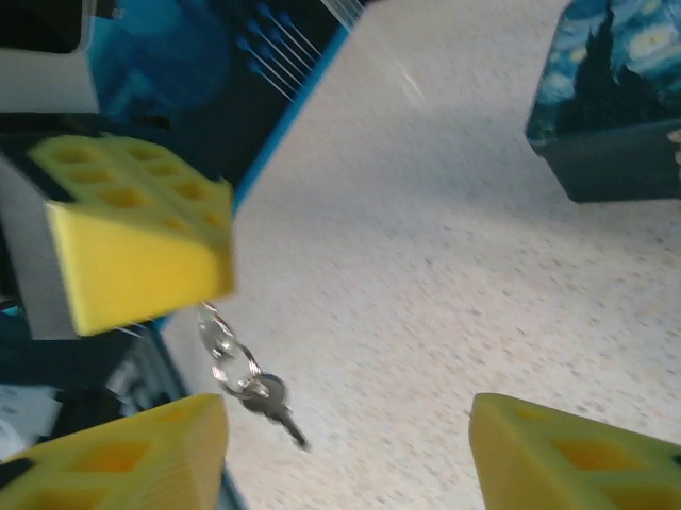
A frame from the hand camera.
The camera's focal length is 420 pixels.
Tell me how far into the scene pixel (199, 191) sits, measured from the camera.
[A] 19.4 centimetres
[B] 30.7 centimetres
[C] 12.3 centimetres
[C]
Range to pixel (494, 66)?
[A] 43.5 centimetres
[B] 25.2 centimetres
[A]
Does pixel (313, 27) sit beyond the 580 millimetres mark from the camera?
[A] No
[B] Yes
[B]
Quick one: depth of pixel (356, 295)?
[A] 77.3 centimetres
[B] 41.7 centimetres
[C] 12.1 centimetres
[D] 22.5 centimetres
[B]
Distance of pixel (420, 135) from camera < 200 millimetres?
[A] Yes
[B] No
[B]
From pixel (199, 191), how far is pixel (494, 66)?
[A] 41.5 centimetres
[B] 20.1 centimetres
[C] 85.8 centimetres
[A]
